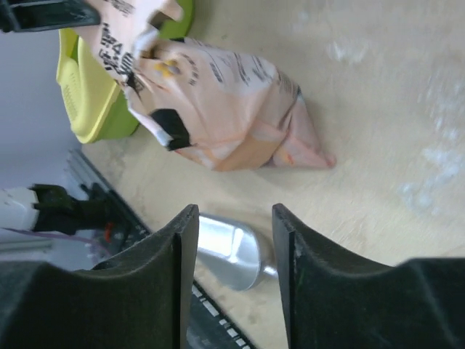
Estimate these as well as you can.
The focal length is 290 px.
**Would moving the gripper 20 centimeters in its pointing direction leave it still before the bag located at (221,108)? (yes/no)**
no

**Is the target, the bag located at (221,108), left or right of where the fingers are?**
left

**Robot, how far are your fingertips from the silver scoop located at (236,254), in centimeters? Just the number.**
24.8

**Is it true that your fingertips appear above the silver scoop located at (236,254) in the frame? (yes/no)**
yes

